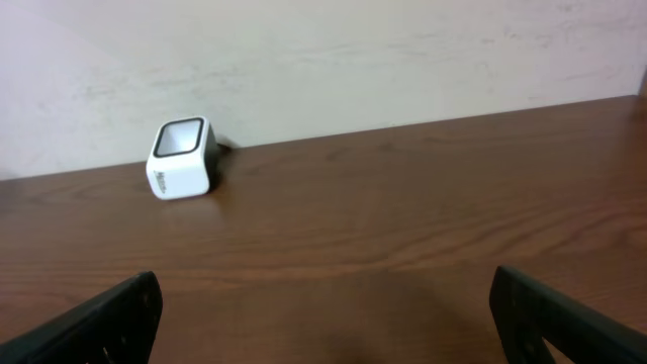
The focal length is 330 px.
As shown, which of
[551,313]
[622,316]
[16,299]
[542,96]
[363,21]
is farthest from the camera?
[542,96]

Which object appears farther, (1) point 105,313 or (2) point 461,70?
(2) point 461,70

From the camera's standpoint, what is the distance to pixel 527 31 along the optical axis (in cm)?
49.8

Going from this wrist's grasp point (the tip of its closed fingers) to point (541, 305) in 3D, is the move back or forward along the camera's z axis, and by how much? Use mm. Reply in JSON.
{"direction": "back", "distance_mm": 20}

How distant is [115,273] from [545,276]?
425mm

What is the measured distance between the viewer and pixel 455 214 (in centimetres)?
35.4

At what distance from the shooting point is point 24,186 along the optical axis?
60.8 centimetres

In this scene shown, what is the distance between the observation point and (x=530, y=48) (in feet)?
1.673

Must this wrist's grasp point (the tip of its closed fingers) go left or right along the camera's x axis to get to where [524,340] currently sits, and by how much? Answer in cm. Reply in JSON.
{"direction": "right", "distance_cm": 5.3}

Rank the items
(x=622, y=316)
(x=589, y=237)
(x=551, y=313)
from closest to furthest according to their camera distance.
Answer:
(x=551, y=313) < (x=622, y=316) < (x=589, y=237)

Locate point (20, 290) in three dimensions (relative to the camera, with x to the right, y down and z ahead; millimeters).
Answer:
(-333, 122, 361)

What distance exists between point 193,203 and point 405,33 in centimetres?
40.6

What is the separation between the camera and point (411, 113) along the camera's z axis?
0.566 meters

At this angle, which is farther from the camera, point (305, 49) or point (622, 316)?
point (305, 49)

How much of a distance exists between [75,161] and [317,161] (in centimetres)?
48.4

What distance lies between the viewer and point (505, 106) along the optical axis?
1.830 feet

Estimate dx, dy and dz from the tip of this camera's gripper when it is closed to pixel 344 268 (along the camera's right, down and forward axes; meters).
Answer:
(0.023, 0.049, 0.220)

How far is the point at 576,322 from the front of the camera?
6.6 centimetres

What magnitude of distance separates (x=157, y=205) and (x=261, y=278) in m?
0.242

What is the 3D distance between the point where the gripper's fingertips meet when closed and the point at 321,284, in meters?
0.216

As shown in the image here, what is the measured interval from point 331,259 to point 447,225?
0.415 ft

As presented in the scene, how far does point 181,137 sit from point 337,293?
34.2 centimetres

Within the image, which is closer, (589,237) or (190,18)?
(589,237)

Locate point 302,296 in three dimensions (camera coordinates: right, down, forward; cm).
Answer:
(-1.6, 10.4, 29.3)

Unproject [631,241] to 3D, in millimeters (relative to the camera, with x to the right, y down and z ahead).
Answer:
(274, 53, 287)

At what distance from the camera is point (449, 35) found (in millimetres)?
502

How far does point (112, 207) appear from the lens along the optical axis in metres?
0.488
